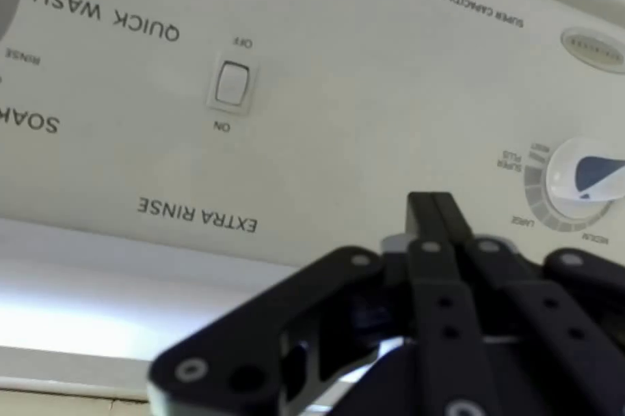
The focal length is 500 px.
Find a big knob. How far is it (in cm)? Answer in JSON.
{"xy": [593, 177], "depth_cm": 22.2}
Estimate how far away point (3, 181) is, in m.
0.172
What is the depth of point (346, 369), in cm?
11.8
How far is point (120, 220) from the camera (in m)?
0.183
